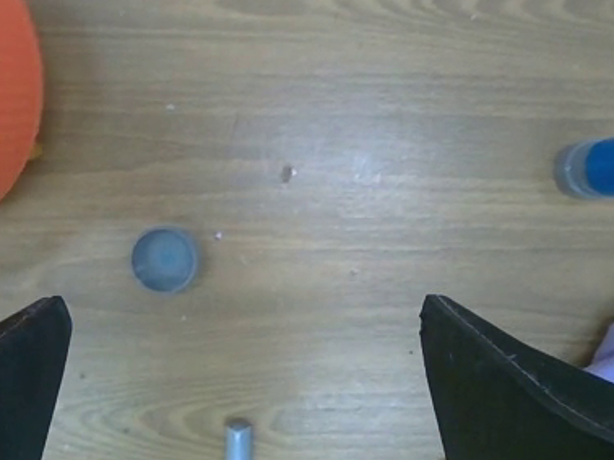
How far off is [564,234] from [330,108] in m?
0.136

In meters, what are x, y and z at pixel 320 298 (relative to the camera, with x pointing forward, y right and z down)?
(0.324, 0.007, 0.034)

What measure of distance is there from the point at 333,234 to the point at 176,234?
79 mm

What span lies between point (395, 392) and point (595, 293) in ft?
0.377

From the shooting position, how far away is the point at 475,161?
329 millimetres

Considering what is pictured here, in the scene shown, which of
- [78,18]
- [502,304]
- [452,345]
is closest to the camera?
[452,345]

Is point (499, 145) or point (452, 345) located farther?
point (499, 145)

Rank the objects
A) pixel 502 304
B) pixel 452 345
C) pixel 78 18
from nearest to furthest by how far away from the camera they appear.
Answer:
pixel 452 345 → pixel 78 18 → pixel 502 304

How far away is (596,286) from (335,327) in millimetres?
136

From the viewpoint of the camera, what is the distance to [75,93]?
311mm

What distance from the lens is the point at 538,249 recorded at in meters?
0.332

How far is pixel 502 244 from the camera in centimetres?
33.1

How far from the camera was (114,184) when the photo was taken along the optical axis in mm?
314

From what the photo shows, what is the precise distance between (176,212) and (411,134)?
125 millimetres

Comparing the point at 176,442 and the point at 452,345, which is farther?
the point at 176,442

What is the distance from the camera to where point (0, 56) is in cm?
22.7

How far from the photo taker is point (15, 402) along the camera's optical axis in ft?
0.380

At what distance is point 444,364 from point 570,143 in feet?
0.780

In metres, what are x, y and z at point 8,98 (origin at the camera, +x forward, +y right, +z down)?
(0.234, -0.113, -0.050)

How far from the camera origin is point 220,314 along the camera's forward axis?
320mm

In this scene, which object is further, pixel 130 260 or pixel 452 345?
pixel 130 260

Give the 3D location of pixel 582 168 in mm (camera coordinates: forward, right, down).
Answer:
(305, 128, -29)

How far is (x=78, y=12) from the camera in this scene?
31.0cm
